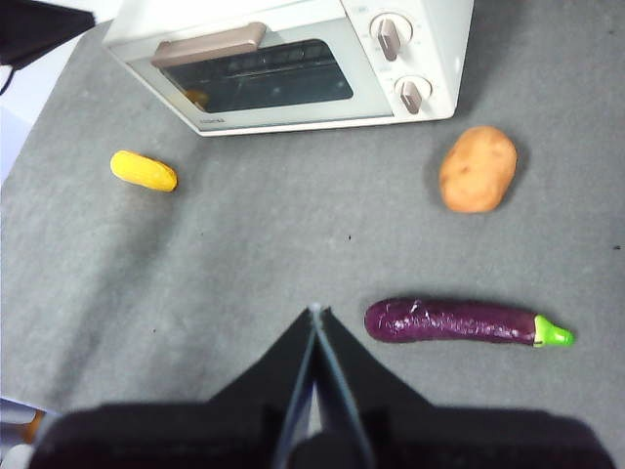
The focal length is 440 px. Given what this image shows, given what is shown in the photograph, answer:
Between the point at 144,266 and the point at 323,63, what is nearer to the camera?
the point at 323,63

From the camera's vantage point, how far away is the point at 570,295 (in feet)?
1.25

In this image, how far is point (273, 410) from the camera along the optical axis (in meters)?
0.07

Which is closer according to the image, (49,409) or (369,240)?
(369,240)

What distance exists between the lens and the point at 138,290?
0.60 meters

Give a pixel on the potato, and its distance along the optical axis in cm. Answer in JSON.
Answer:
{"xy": [478, 169], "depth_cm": 40.6}

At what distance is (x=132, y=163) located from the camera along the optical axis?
25.58 inches

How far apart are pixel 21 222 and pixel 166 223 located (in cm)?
35.4

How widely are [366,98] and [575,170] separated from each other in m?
0.22

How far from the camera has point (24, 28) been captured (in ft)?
1.11

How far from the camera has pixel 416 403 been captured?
3.17 inches

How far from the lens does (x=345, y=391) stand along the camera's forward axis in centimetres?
8.4

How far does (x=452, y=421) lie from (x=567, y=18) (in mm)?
574

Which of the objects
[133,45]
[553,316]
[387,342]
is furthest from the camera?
[133,45]

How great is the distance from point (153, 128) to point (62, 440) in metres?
0.76

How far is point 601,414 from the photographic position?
13.34 inches

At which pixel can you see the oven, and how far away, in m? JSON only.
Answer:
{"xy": [293, 58], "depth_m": 0.445}

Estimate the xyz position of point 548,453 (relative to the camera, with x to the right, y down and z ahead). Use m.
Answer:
(0.028, 0.027, 0.053)

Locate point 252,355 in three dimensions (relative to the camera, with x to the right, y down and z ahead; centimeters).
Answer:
(-7.5, 13.5, 48.9)
